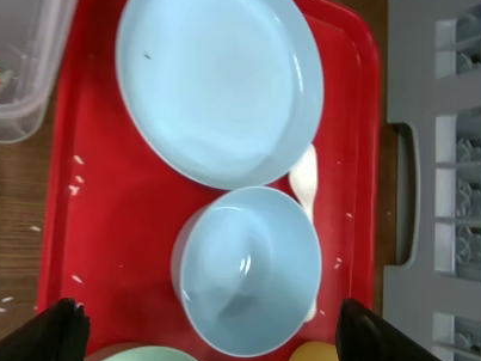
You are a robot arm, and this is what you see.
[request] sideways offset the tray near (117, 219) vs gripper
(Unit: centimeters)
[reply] Something like 6.6 centimeters left.
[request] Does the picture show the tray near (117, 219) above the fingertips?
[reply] Yes.
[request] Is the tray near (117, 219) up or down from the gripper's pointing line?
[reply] Shift down.
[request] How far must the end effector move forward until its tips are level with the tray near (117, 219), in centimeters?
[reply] 16.4 centimeters along the approach axis.
